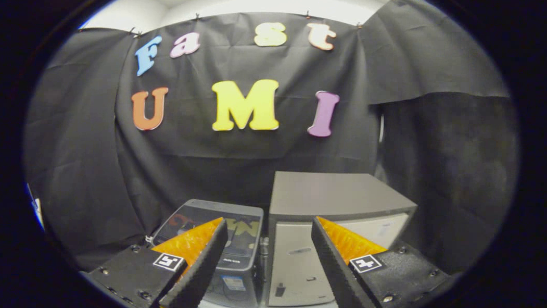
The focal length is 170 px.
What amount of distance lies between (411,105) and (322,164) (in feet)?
2.15

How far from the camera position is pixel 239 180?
944mm

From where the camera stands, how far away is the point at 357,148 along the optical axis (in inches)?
36.83

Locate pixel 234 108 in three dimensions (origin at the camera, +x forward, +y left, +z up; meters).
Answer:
(0.872, 0.214, 0.288)

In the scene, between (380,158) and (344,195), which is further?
(380,158)

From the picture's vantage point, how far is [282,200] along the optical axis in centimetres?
40.2

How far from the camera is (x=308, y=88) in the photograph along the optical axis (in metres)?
0.89

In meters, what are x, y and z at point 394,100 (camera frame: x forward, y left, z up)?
(0.652, -0.626, 0.319)

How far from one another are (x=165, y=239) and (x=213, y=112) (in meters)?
0.76

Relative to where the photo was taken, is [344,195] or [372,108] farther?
[372,108]

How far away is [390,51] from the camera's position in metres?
0.56

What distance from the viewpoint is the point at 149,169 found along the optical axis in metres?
0.89

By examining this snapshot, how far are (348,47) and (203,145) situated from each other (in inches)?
48.05

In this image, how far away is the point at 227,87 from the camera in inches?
33.47

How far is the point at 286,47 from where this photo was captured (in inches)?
32.78

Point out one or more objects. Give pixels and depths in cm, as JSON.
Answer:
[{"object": "grey box", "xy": [331, 194], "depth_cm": 43.6}]

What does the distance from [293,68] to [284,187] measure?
0.78 metres
